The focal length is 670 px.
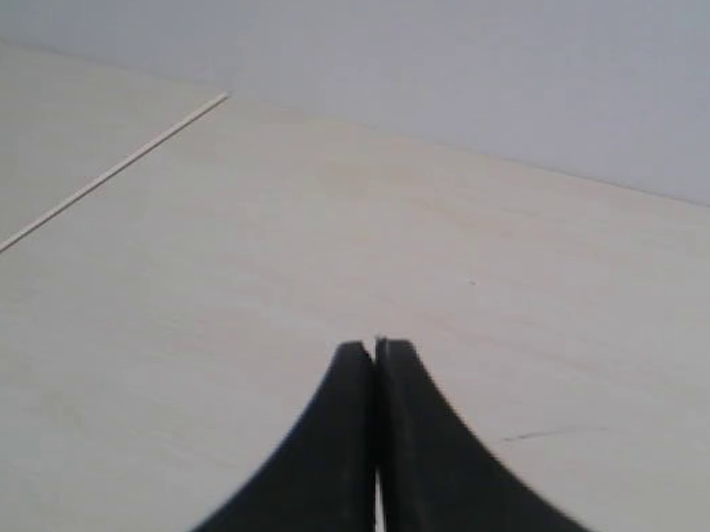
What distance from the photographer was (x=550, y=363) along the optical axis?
1.415 ft

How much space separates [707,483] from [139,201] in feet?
1.41

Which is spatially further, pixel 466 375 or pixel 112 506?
pixel 466 375

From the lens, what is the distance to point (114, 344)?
40.6cm

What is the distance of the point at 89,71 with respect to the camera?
741mm

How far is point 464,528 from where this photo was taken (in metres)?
0.07

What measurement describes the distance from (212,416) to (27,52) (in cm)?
59.4

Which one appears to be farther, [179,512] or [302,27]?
[302,27]

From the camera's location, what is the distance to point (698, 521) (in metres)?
0.35

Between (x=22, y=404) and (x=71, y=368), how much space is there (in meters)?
0.03

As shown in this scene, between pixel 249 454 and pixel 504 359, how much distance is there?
17.1 cm

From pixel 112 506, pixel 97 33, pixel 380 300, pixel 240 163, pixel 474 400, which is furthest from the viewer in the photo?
pixel 97 33

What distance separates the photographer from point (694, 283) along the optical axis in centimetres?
52.3

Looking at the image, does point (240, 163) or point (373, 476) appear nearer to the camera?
point (373, 476)

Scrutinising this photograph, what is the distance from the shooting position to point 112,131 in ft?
2.07

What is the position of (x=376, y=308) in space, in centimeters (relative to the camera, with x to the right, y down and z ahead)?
(1.4, 2.9, 45.7)

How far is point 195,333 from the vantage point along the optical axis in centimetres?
42.1

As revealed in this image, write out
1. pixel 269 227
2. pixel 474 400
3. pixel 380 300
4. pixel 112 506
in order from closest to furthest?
pixel 112 506 < pixel 474 400 < pixel 380 300 < pixel 269 227

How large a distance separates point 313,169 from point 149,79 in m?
0.26

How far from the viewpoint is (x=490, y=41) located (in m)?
0.59

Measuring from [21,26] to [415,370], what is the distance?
806 mm

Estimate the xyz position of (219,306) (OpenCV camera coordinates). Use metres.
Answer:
(-0.088, 0.026, 0.443)

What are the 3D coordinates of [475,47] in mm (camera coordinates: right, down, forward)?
(110, -200, 598)
